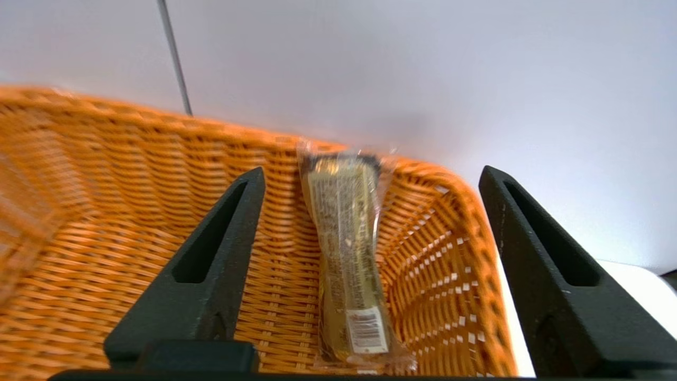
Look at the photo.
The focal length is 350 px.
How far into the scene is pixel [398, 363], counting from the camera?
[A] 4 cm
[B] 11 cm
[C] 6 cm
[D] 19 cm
[D] 19 cm
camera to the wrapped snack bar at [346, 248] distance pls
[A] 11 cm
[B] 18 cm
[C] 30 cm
[B] 18 cm
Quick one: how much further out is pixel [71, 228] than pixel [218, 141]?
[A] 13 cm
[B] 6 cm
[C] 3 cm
[C] 3 cm
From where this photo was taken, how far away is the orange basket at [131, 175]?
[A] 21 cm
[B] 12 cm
[A] 21 cm
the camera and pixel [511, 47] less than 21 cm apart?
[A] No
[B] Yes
[B] Yes
